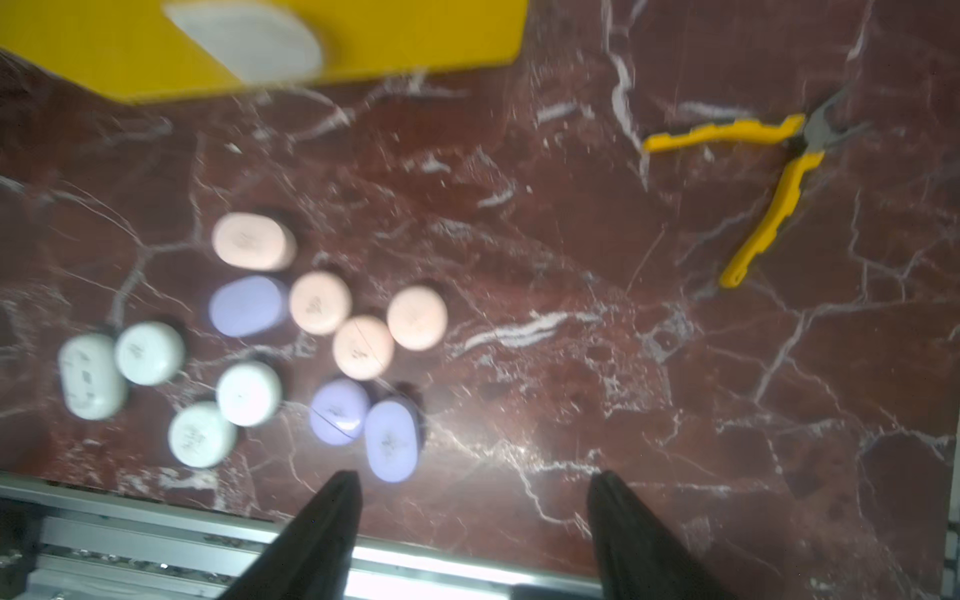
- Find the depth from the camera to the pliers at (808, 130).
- about 271 millimeters
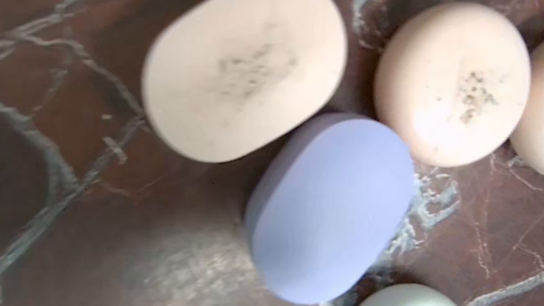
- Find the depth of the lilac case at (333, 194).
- about 129 millimeters
